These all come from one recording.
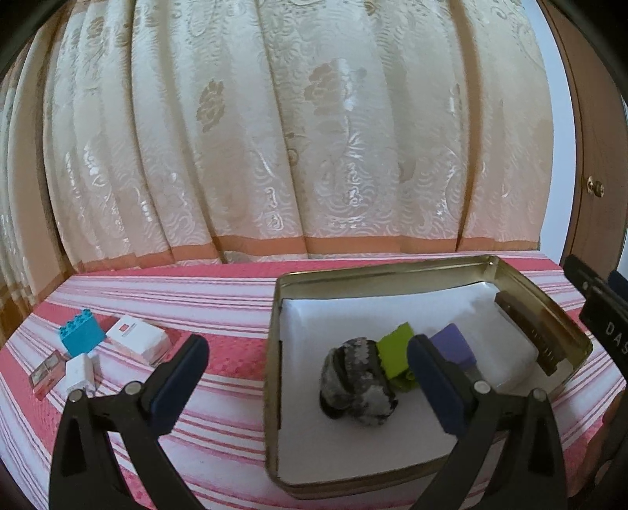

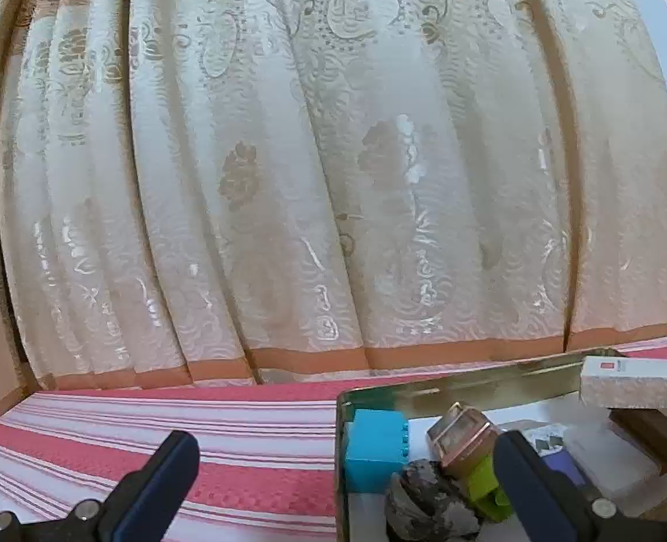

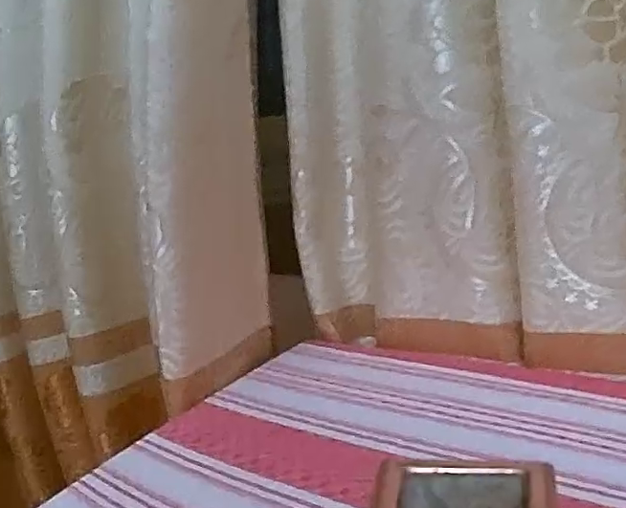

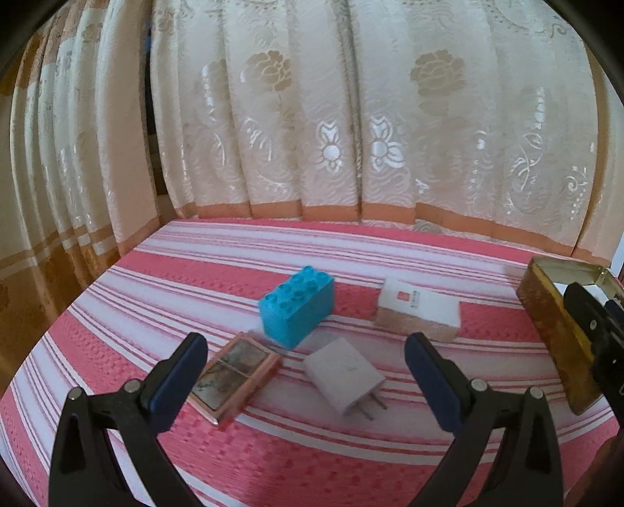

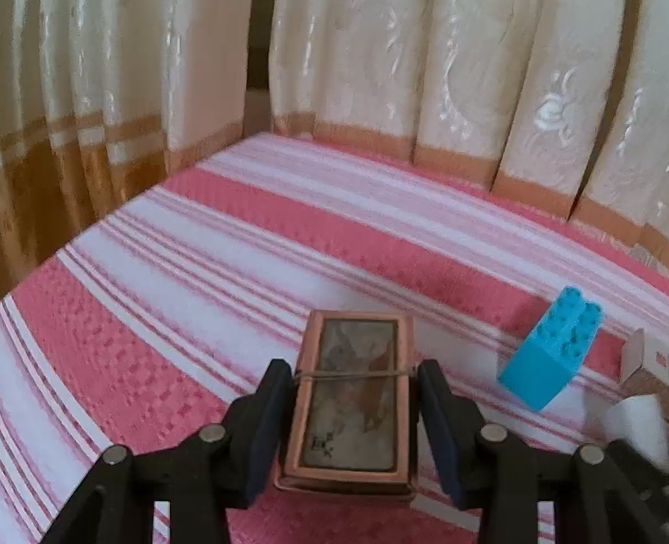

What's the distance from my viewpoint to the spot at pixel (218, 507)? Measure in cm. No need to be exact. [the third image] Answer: 29 cm or so.
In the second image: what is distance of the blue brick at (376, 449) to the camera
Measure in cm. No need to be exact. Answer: It's about 22 cm away.
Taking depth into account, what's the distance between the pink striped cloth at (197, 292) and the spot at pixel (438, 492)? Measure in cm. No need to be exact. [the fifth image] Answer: Looks like 17 cm.
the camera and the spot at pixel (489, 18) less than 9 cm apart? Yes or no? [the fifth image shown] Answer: no
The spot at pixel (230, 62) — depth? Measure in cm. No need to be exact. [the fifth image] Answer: About 32 cm from the camera.
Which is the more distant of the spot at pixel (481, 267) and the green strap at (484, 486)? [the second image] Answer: the spot at pixel (481, 267)
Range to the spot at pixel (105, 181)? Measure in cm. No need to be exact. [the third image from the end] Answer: Roughly 59 cm.
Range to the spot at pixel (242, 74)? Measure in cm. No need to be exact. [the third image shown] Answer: 46 cm, roughly.
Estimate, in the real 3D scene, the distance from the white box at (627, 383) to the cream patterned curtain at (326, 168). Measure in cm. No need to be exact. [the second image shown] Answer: I'd say 37 cm.
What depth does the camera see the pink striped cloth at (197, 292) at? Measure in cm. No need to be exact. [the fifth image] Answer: The pink striped cloth at (197, 292) sits about 20 cm away.
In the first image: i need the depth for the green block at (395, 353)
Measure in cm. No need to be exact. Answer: I'd say 16 cm.
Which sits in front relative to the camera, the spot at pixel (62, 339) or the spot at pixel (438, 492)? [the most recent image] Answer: The spot at pixel (438, 492) is closest.
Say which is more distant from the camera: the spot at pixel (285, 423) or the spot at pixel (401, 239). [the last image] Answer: I'd go with the spot at pixel (401, 239).
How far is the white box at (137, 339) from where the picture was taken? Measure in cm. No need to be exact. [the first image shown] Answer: Somewhere near 20 cm.
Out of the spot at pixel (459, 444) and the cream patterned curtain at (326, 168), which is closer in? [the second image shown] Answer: The spot at pixel (459, 444) is in front.
